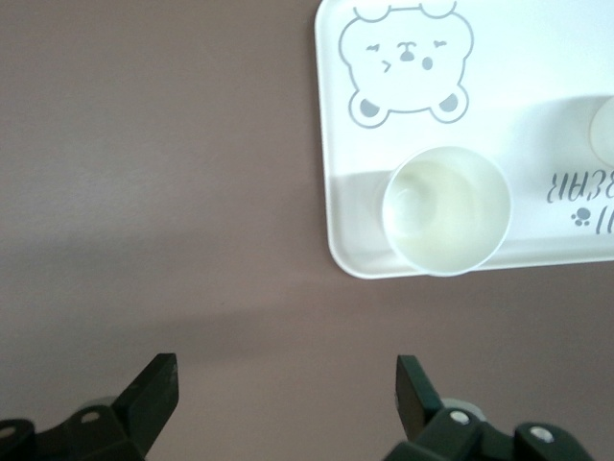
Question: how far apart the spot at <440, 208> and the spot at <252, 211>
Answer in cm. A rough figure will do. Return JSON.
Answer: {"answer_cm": 15}

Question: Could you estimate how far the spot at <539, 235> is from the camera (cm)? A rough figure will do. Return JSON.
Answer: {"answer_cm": 30}

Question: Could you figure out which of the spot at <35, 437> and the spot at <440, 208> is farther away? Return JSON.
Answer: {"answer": "spot at <440, 208>"}

